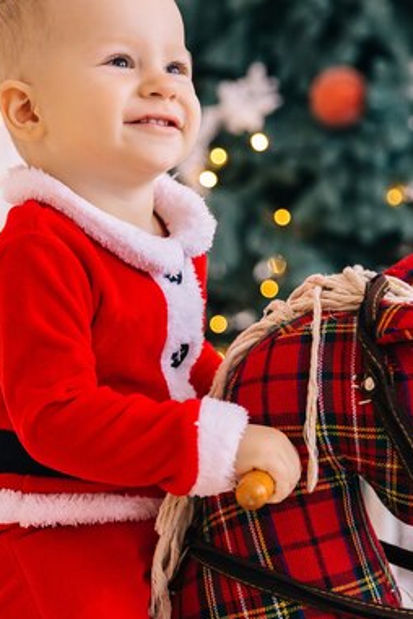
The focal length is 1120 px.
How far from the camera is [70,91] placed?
3.45 ft

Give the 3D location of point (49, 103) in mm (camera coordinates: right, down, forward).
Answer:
(-149, -196, 1067)

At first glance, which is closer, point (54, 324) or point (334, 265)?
point (54, 324)

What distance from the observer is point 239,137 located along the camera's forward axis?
2.81 meters

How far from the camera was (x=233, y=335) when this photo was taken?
282 centimetres

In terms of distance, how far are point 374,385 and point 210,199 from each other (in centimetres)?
176

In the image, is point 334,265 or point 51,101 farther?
point 334,265

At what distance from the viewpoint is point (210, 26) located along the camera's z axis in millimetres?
2818

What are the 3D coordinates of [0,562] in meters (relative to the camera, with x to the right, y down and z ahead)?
(-0.20, 0.24, 1.07)

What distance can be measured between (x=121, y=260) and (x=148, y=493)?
0.76 feet

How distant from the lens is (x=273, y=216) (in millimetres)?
2749

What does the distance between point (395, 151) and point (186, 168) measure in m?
0.65

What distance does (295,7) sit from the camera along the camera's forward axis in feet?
8.68

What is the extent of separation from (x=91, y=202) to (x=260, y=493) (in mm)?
350

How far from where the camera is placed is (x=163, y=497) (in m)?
1.11

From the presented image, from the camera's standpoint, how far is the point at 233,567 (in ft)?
3.34

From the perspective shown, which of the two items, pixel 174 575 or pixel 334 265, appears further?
pixel 334 265

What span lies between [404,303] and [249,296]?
5.91ft

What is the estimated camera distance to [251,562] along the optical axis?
3.32 feet

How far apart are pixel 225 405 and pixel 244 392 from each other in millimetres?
51

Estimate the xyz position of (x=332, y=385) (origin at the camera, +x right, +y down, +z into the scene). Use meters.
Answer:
(0.11, 0.07, 0.99)
